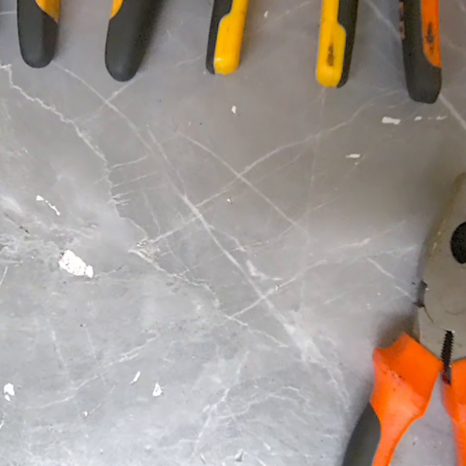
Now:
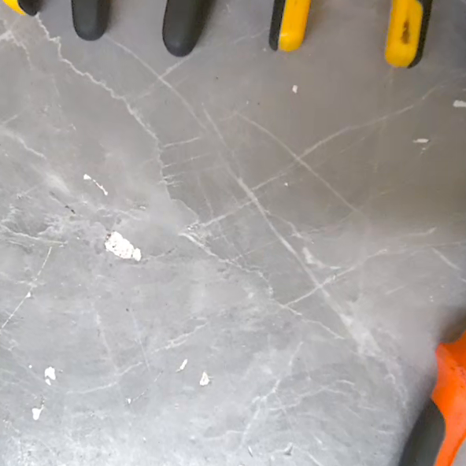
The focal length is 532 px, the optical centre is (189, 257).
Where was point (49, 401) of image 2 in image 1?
[8, 416]
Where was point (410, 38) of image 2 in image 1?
[335, 60]
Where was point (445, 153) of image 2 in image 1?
[375, 167]
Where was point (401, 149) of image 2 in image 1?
[335, 165]
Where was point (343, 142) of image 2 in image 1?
[280, 159]
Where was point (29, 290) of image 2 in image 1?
out of view
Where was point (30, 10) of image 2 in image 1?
out of view
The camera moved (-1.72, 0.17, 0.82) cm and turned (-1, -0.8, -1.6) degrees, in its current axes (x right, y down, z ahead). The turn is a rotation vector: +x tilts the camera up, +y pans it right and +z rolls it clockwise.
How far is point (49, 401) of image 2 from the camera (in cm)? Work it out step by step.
Same point in image 1: (8, 416)
Lens distortion: small, but non-square pixels can throw off triangulation
Depth ≈ 22.0 cm
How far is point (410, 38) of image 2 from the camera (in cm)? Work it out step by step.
Same point in image 1: (335, 60)
Lens distortion: small, but non-square pixels can throw off triangulation
Depth ≈ 17.1 cm
